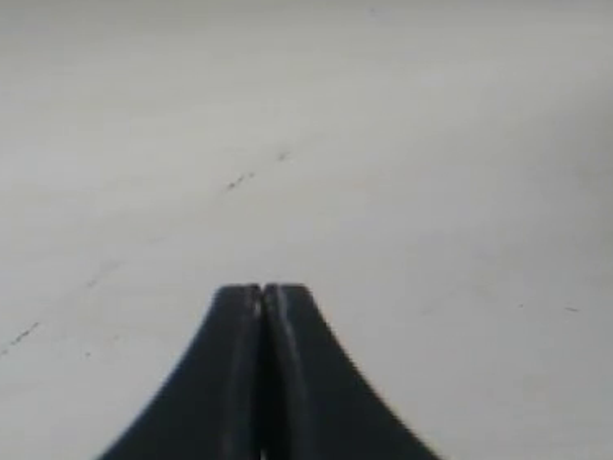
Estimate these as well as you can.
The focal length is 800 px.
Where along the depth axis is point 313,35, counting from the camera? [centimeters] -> Close to 45.8 cm.
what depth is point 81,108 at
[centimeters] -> Maybe 42.5 cm.
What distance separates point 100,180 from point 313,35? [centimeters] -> Roughly 15.6 cm.
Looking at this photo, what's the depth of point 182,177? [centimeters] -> Close to 38.0 cm.
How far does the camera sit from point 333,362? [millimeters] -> Roughly 95 mm.
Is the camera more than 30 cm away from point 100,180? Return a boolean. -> true
